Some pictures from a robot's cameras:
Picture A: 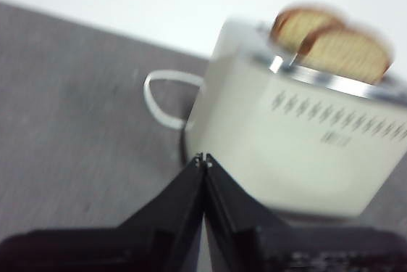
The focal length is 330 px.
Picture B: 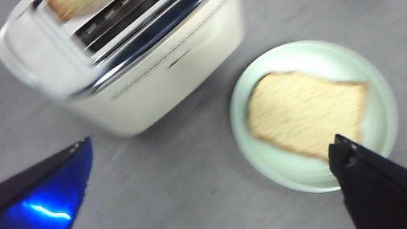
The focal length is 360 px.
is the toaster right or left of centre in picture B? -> Left.
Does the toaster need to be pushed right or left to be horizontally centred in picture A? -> Left.
